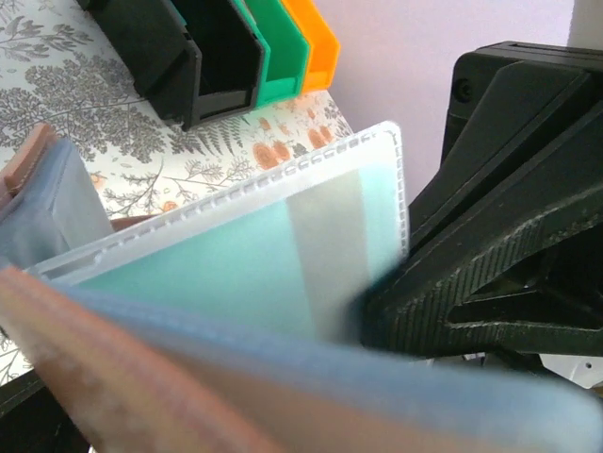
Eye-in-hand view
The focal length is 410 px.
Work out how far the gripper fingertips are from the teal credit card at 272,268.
My estimate: 0.038 metres.
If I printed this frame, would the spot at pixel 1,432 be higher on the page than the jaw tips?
No.
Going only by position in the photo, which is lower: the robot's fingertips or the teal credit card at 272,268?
In the photo, the robot's fingertips appear lower than the teal credit card at 272,268.
